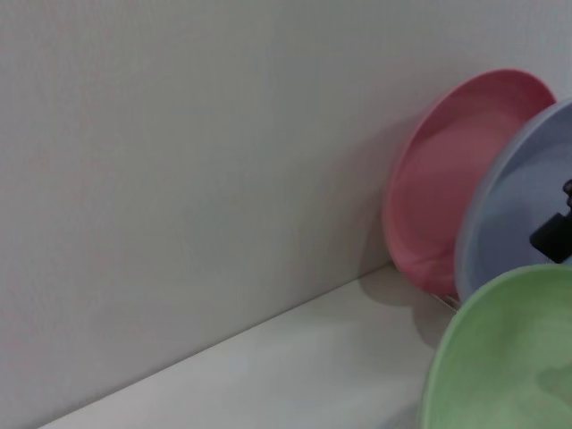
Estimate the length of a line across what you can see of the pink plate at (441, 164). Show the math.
Physical size ≈ 17.7 cm
Opposite edges: (401, 271), (507, 70)
Size in pixels = √((507 − 401)² + (271 − 70)²) = 227 px
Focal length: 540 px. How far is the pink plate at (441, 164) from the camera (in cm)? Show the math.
Depth = focal length × physical size / size in pixels = 540 × 17.7 / 227 = 42.1 cm
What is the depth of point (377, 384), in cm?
44.6
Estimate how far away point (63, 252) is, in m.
0.383
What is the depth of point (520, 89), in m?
0.429
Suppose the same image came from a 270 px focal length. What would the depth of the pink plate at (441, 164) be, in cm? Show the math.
Depth = focal length × physical size / size in pixels = 270 × 17.7 / 227 = 21.1 cm
